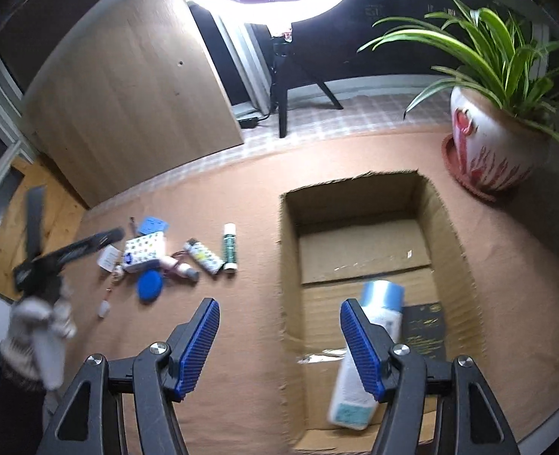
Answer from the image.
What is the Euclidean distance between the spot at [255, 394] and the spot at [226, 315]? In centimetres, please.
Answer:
Best guess: 10.5 centimetres.
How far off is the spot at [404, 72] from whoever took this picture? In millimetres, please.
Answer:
It's about 427 millimetres away.
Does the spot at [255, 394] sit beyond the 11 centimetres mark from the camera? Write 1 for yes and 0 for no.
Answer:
1
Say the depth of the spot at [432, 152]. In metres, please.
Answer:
The camera is 0.311 metres from the spot at [432, 152].
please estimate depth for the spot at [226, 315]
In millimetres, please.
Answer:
The camera is 271 millimetres from the spot at [226, 315].
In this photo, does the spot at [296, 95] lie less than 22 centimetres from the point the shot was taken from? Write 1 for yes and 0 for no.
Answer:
0
